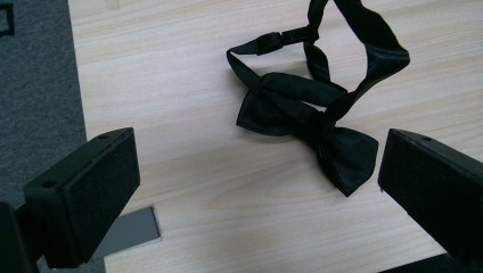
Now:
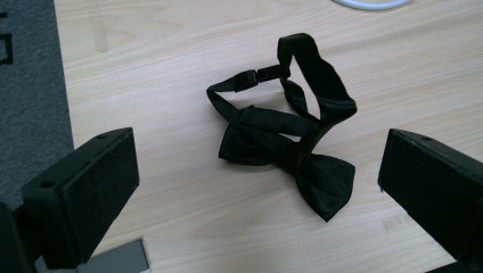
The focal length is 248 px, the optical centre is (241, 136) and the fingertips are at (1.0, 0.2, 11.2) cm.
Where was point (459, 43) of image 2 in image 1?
out of view
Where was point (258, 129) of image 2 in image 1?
[280, 95]
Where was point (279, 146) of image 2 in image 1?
[302, 115]
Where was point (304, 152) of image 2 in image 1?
[331, 122]
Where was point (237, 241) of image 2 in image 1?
[252, 213]
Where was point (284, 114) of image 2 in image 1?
[308, 80]
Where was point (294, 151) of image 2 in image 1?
[319, 121]
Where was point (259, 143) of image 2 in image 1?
[281, 111]
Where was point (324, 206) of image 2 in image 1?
[345, 180]
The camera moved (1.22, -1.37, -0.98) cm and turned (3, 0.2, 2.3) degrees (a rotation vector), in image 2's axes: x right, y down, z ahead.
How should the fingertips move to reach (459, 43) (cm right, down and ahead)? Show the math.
Match in image 1: out of view, so can't triangulate
Depth ≈ 22.4 cm
Right of the camera ≈ 19.9 cm
Down from the camera ≈ -8.5 cm
Offset = (right, down, depth) − fingertips = (19.9, -8.5, 22.4) − (1.0, 0.2, 11.2) = (18.9, -8.7, 11.2) cm
Between the fingers? no
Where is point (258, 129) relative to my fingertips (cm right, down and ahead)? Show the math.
Match in image 1: (280, 95)
Lens distortion: small
With the camera's turn undone = (280, 95) rotated by (-3, -0.2, -2.3) degrees = (277, 107)
Disparity in y = 107 − 129 = -22 px
Pixels from centre = 107 − 136 = -29 px
Depth = (focal length × move down − pixels from centre × move ahead) / disparity = (248 × (-1.37) − (-29) × (-0.98)) / (-22) = (-339.76 − 28.42) / (-22) = -368.18 / (-22) = 16.7 cm
Right of the camera = (x − centre x) × depth / focal length = (258 − 241) × 16.7 / 248 = 1.1 cm
Down from the camera = (y − centre y) × depth / focal length = (129 − 136) × 16.7 / 248 = -0.5 cm
Offset = (right, down, depth) − fingertips = (1.1, -0.5, 16.7) − (1.0, 0.2, 11.2) = (0.1, -0.7, 5.5) cm
Between the fingers? no
